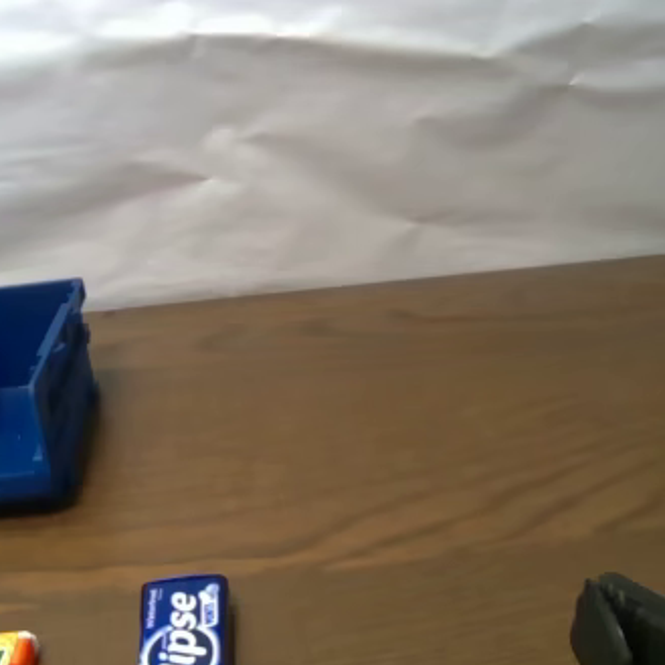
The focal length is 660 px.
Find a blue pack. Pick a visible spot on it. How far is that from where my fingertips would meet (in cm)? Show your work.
Where the fingertips would meet: pixel (275, 573), depth ≈ 9.9 cm
Blue pack: pixel (184, 647), depth ≈ 26.4 cm
Forward = object depth − fingertip depth = 26.4 − 9.9 = 16.5 cm
Right of the fingertips ≈ -3.6 cm
Down from the fingertips ≈ 8.1 cm
Straight-line distance = √(forward² + right² + down²) = √(16.5² + (-3.6)² + 8.1²) = 18.7 cm
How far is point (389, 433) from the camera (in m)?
0.427
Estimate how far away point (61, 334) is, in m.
0.407
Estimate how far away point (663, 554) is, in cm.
32.3
